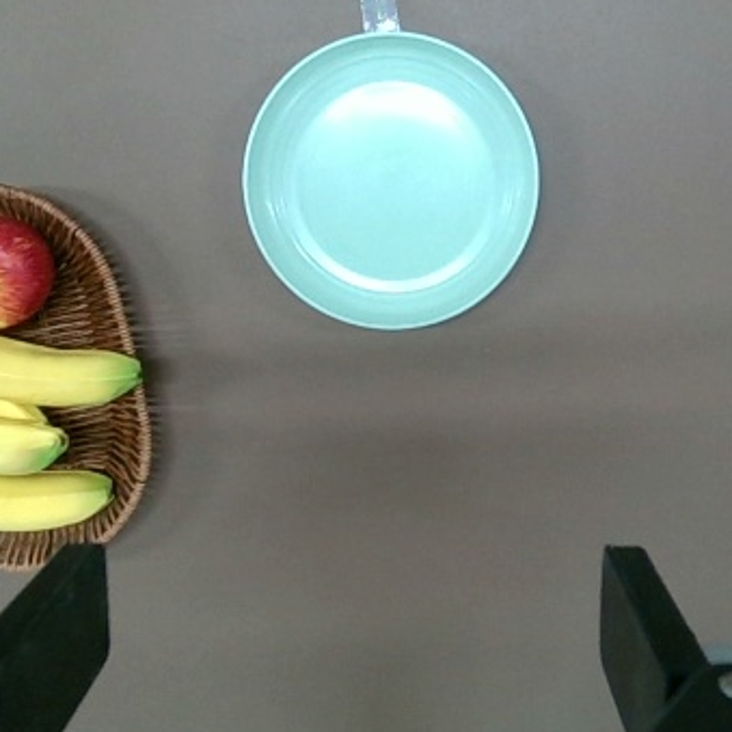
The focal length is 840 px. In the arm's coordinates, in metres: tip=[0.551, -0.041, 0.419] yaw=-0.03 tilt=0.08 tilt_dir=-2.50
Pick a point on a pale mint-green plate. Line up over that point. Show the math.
Pale mint-green plate: at (394, 182)
Spot straight below the gripper: (436, 252)
Offset right in the picture: about -0.028 m
Offset up in the picture: about 0.048 m
Picture right, in the arm's axes = (cos(yaw), sin(yaw)) = (cos(-0.03), sin(-0.03)) = (1.000, -0.030)
Picture up, in the arm's axes = (-sin(yaw), cos(yaw)) = (0.030, 1.000)
Move = offset right * picture right + offset up * picture up = -0.028 * (1.000, -0.030) + 0.048 * (0.030, 1.000) = (-0.027, 0.049) m
Goal = tip + move = (0.551, -0.041) + (-0.027, 0.049) = (0.524, 0.008) m
Length of the move = sqrt((-0.027)^2 + 0.049^2) = 0.056 m
Lined up before the move (within 0.02 m)? 0.056 >= 0.02, so no
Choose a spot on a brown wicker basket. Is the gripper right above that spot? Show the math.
Brown wicker basket: at (109, 283)
Spot straight below the gripper: (436, 252)
Offset right in the picture: about -0.221 m
Offset up in the picture: about -0.016 m
Picture right, in the arm's axes = (cos(yaw), sin(yaw)) = (cos(-0.03), sin(-0.03)) = (1.000, -0.030)
Picture up, in the arm's axes = (-sin(yaw), cos(yaw)) = (0.030, 1.000)
Move = offset right * picture right + offset up * picture up = -0.221 * (1.000, -0.030) + (-0.016) * (0.030, 1.000) = (-0.221, -0.009) m
Goal = tip + move = (0.551, -0.041) + (-0.221, -0.009) = (0.330, -0.050) m
Length of the move = sqrt((-0.221)^2 + (-0.009)^2) = 0.221 m
Lined up (within 0.02 m)? 0.221 >= 0.02, so no
